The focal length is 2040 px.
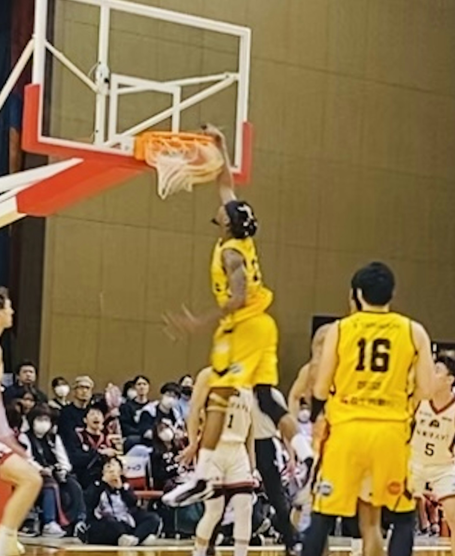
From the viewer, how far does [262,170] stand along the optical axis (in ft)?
87.9

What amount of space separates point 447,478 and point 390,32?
48.3 ft

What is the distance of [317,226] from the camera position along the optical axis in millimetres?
27538

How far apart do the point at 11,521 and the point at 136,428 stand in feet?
29.5

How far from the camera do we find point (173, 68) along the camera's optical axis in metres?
25.3

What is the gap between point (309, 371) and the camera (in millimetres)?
12335

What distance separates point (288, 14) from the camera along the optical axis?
27004 mm

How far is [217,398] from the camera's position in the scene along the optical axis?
12.9 m

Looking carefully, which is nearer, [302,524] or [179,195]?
[302,524]

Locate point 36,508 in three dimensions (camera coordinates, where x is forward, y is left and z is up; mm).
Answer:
(18734, 1757, -2115)

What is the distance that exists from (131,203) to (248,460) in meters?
12.9

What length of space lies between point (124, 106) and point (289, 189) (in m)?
4.85

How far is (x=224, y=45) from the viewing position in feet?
85.9

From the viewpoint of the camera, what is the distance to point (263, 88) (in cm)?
2674

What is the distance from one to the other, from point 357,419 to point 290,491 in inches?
366

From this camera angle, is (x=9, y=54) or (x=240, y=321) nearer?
(x=240, y=321)

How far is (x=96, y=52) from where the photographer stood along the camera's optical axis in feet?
79.0

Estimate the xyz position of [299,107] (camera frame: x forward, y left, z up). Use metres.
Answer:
(27.22, -0.97, 2.28)

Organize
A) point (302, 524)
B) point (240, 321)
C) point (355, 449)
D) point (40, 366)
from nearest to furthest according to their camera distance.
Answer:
1. point (355, 449)
2. point (240, 321)
3. point (302, 524)
4. point (40, 366)

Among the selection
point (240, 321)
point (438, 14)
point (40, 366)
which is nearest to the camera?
point (240, 321)

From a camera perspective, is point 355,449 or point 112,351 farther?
point 112,351

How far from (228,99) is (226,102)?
102 millimetres

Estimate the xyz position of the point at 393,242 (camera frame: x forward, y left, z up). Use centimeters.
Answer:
(2851, -232, 50)
